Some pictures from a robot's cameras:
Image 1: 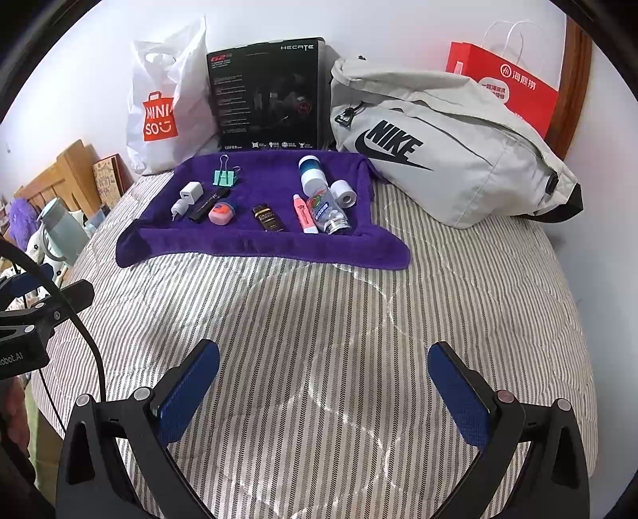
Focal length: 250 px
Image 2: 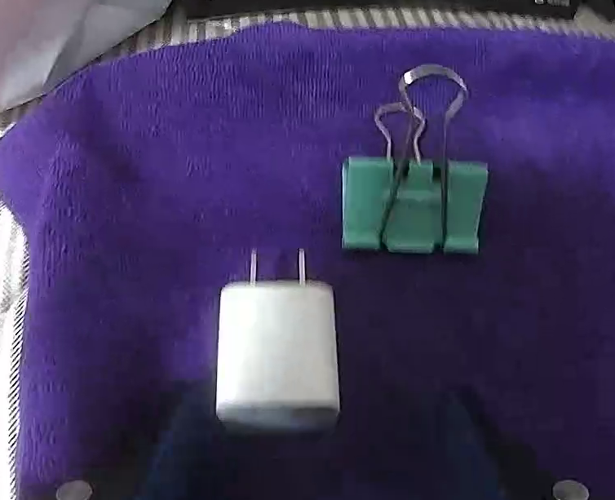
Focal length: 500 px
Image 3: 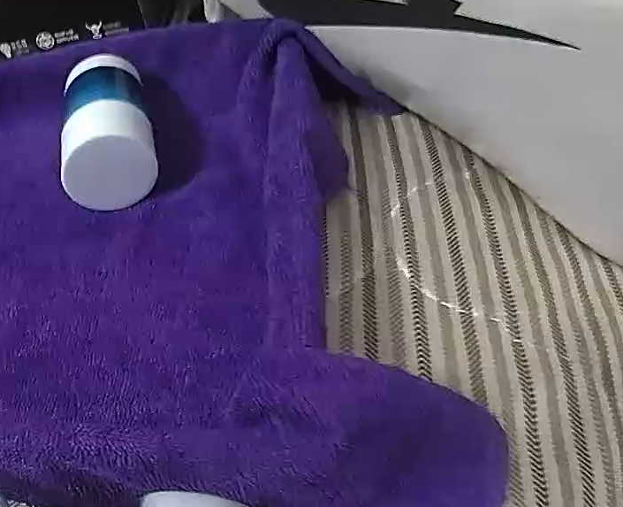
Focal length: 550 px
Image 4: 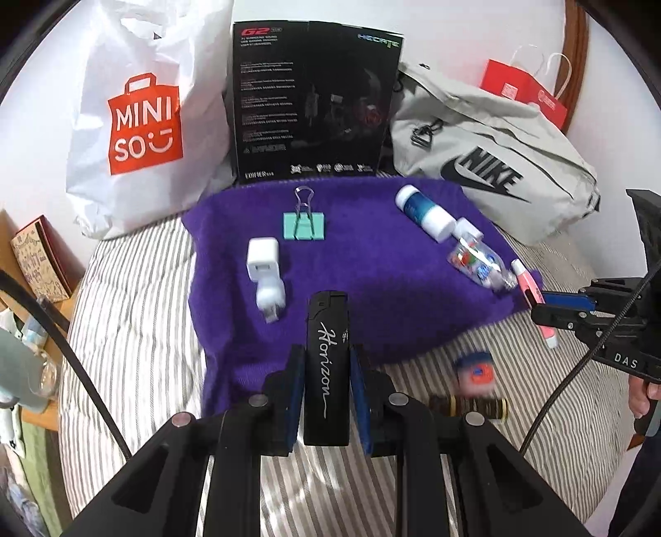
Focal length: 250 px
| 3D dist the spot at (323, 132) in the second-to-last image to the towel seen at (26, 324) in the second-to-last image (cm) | 12.3 |
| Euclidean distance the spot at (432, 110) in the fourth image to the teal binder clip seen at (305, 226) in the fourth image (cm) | 25.8 |
